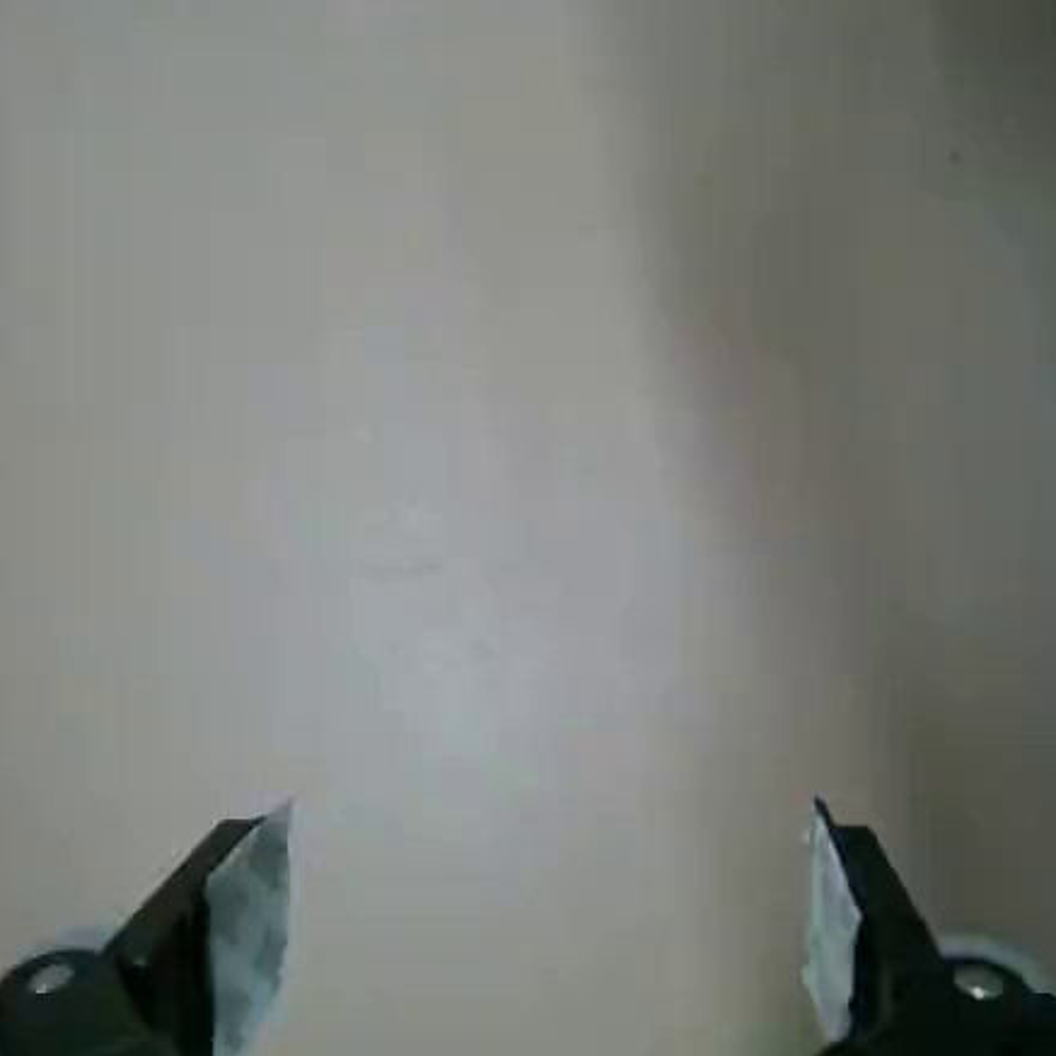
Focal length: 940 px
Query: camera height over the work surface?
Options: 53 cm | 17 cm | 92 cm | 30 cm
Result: 53 cm
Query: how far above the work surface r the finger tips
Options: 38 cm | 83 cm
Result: 38 cm
